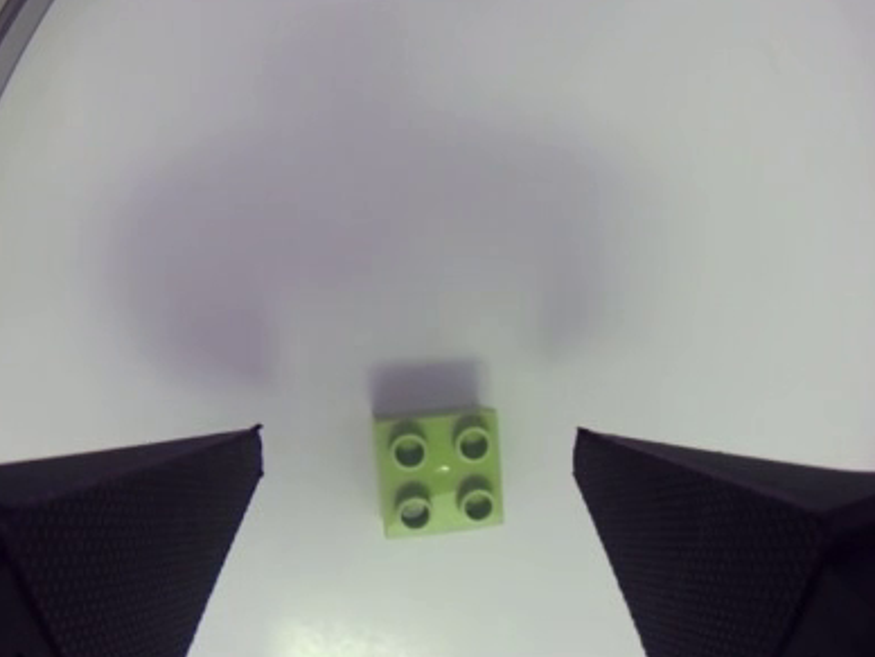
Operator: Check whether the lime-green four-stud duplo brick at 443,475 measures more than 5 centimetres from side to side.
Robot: No.
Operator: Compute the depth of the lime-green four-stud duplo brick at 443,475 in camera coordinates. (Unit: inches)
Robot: Roughly 5.0 inches.
